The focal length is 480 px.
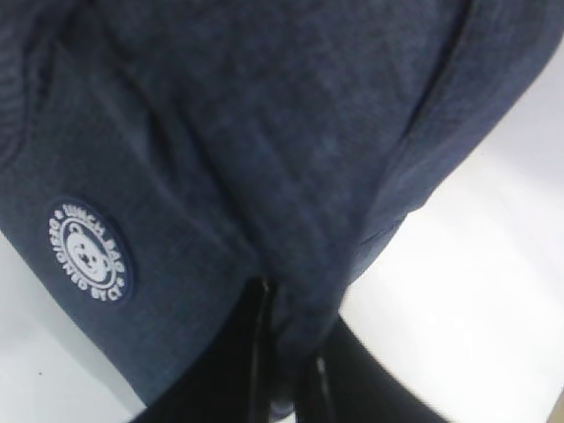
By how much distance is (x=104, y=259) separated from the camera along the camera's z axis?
0.402ft

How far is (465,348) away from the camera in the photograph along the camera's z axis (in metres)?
0.237

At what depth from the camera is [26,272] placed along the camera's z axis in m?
0.190

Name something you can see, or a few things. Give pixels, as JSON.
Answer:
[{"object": "lunch bag", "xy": [284, 133]}]

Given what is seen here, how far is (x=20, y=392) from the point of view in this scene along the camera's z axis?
0.179 m

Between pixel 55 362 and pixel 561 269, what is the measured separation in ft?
0.822

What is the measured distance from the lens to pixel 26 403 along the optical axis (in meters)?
0.178

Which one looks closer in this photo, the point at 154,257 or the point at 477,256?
the point at 154,257

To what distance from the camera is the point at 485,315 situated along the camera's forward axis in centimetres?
24.5

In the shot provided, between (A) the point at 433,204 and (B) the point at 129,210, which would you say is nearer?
(B) the point at 129,210

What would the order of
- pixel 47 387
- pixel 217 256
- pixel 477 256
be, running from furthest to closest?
1. pixel 477 256
2. pixel 47 387
3. pixel 217 256

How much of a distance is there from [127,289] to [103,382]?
0.085 metres

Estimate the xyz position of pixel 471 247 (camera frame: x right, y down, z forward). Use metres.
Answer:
(0.098, 0.019, 0.255)

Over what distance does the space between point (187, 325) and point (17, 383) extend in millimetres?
102

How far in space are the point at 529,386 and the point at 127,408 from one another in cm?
18.6

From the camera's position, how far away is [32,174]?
12.8 cm

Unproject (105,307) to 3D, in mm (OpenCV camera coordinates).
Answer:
(-47, 25, 129)

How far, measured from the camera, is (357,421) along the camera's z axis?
0.215 ft
